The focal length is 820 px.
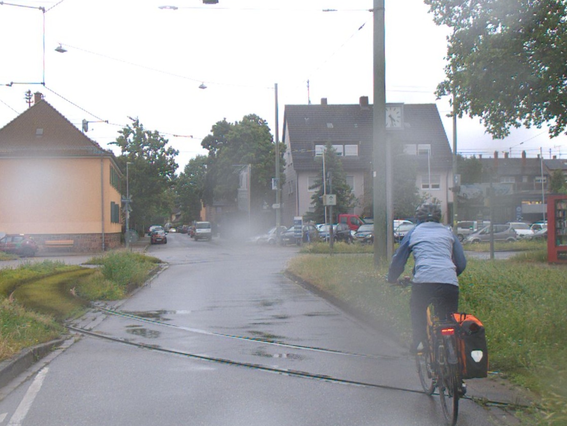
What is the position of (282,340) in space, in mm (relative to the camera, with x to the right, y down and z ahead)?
(-11, 1651, 11190)

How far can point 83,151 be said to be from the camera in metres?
59.5

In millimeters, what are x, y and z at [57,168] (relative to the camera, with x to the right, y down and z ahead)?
(-16363, -3101, 59069)

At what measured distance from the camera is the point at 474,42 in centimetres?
2926

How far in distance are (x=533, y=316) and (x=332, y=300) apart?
304 inches

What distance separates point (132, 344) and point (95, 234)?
50.1m

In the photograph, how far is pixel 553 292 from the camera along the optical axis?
11.6m

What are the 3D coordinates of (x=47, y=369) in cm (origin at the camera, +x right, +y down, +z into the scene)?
(-262, 164, 900)

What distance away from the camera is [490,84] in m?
29.7

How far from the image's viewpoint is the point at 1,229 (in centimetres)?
5840

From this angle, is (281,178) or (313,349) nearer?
(313,349)

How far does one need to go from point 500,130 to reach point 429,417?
26.3 metres

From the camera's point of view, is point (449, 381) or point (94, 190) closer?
point (449, 381)

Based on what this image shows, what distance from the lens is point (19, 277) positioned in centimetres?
2467

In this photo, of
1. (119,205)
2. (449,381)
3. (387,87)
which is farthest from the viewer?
(119,205)

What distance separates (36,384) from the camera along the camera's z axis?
811 cm

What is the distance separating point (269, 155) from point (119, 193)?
14.7 meters

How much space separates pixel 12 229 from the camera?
5856 cm

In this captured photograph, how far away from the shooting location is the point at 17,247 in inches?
2136

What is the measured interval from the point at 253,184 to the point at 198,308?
61944mm

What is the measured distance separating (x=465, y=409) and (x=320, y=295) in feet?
42.7

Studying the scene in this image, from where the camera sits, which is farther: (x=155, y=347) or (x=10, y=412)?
(x=155, y=347)

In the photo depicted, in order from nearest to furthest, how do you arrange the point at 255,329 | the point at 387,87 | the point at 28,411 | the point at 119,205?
1. the point at 28,411
2. the point at 255,329
3. the point at 387,87
4. the point at 119,205
